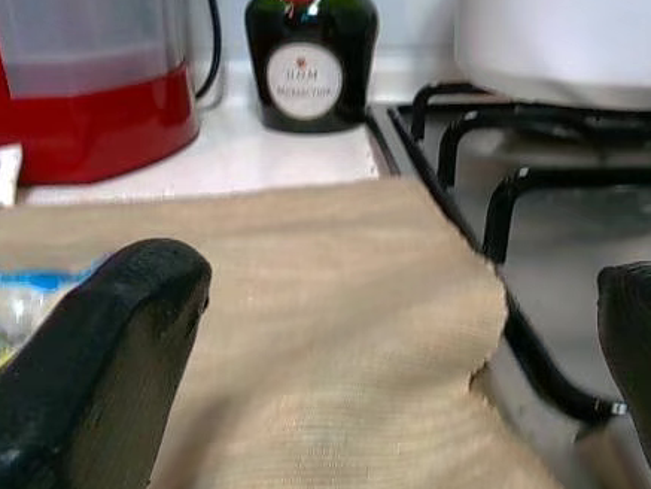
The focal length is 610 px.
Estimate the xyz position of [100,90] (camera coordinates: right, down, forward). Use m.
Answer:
(-0.130, -0.090, 0.353)

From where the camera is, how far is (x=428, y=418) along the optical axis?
159 millimetres

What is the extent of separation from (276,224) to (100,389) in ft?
0.762

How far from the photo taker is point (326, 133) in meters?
0.465

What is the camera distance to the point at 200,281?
98mm

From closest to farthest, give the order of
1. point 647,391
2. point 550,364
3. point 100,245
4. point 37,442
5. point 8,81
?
point 37,442
point 647,391
point 550,364
point 100,245
point 8,81

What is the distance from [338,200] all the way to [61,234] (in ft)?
0.447

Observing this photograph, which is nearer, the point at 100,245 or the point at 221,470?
the point at 221,470

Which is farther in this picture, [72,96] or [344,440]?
[72,96]

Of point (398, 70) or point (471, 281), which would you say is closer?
point (471, 281)

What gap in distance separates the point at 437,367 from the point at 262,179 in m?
0.227

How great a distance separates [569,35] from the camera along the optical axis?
0.313 metres

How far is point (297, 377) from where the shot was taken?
162 millimetres

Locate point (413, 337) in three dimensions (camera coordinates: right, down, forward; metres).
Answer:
(0.026, 0.027, 0.176)

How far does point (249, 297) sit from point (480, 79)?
231 millimetres

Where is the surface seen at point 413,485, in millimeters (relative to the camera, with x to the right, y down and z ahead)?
(21, 56, 142)

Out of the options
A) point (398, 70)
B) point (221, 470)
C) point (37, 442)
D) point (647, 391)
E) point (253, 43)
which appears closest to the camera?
point (37, 442)

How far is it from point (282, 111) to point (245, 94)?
10.0 cm

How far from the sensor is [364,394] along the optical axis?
0.159 metres

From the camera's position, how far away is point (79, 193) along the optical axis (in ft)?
1.160

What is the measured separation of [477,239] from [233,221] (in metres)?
0.121

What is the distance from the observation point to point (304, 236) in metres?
0.280

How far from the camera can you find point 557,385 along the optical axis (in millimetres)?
160
